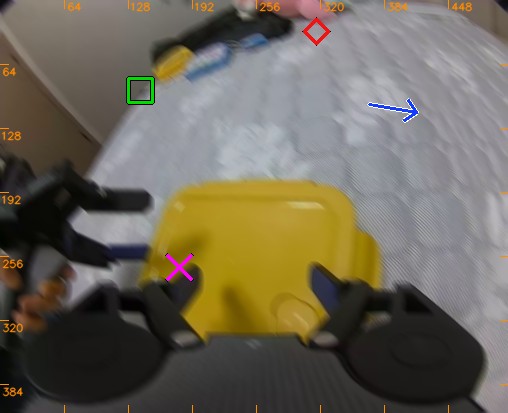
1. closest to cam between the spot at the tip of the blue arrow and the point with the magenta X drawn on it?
point with the magenta X drawn on it
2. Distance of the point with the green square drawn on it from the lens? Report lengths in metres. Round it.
1.42
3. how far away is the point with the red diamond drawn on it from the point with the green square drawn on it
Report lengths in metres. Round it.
1.41
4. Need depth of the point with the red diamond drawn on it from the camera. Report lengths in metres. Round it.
0.54
